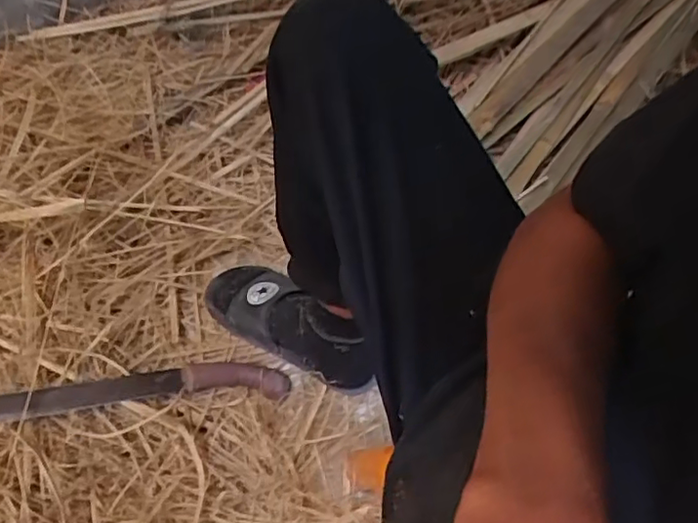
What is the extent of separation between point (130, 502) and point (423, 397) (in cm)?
41.4

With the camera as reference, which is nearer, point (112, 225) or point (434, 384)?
point (434, 384)

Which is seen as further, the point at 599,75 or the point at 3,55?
the point at 599,75

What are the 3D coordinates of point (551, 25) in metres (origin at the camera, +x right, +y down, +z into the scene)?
(0.341, -0.400, 1.061)

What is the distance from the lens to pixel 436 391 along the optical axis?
0.445 metres

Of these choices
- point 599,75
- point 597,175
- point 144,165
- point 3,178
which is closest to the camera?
point 597,175

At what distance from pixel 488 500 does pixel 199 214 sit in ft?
2.304

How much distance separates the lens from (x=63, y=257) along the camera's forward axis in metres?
0.757

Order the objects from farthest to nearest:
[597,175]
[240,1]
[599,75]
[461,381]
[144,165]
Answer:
[240,1] > [599,75] > [144,165] > [461,381] > [597,175]

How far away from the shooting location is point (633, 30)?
102.1 centimetres

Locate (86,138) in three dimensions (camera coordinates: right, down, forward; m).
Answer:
(-0.400, -0.188, 0.905)

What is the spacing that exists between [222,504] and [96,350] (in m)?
0.242

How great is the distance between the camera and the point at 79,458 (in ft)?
2.226

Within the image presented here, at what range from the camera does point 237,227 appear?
2.819 feet

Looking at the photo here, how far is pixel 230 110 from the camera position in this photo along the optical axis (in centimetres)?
95.5

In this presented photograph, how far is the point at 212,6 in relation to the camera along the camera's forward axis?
1068 mm

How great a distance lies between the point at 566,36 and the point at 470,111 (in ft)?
0.739

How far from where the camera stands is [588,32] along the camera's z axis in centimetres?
102.0

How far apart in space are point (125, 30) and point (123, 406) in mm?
680

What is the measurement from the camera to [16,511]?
0.622 meters

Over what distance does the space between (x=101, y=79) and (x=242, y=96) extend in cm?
23.2

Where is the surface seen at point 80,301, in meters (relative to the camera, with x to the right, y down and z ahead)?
(-0.344, 0.052, 0.761)
